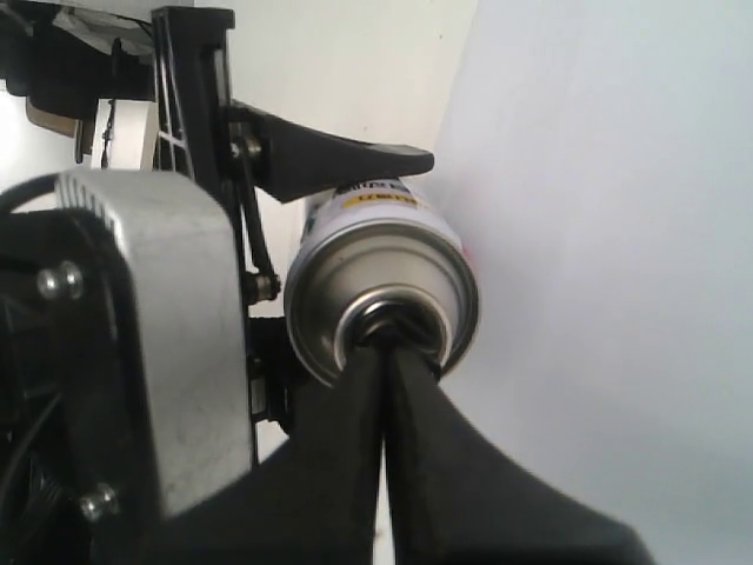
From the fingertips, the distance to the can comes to 4 centimetres.
